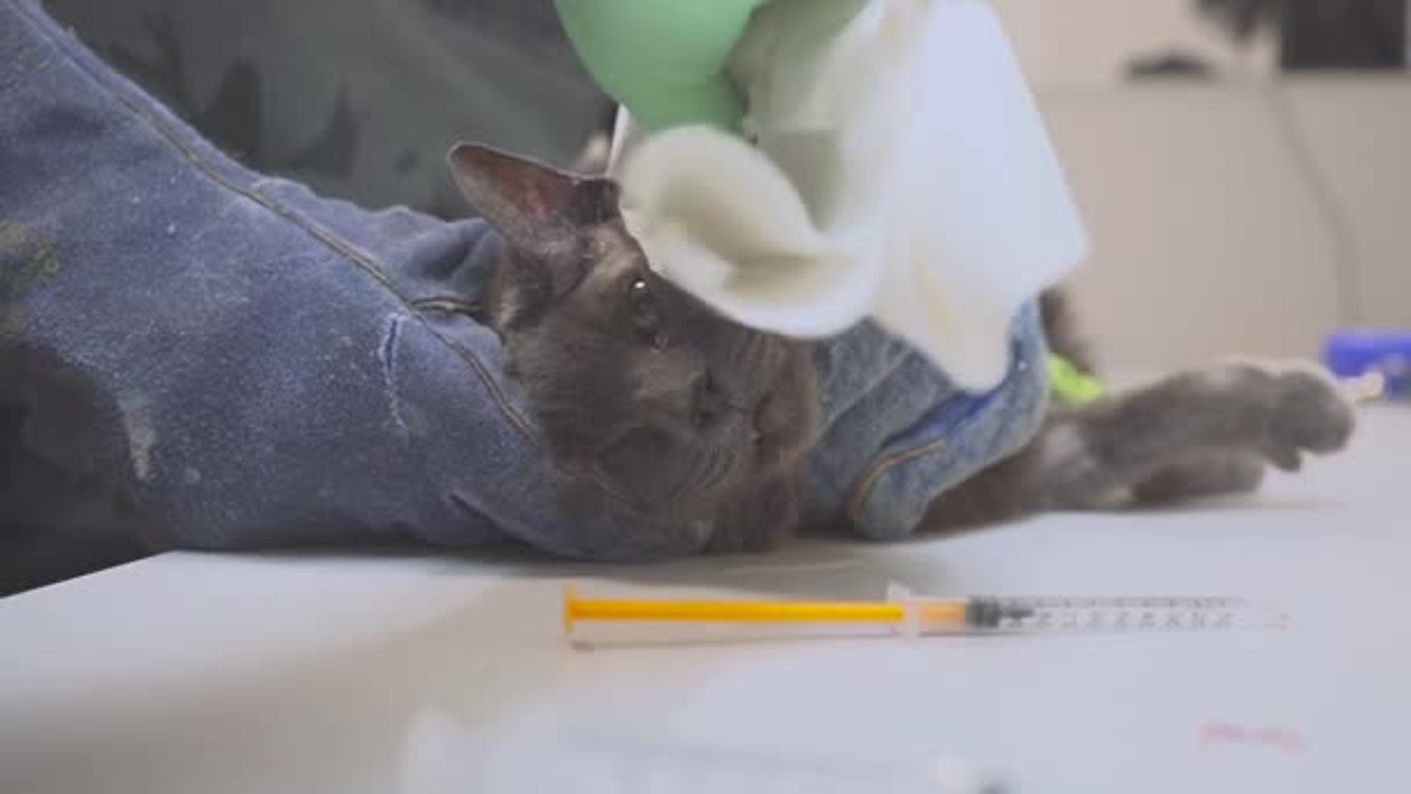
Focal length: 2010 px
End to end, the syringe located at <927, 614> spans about 15 cm.
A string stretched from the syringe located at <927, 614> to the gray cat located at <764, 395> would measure 6 cm.
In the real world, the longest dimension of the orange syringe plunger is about 10 cm.
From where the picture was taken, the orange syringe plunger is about 43 cm away.
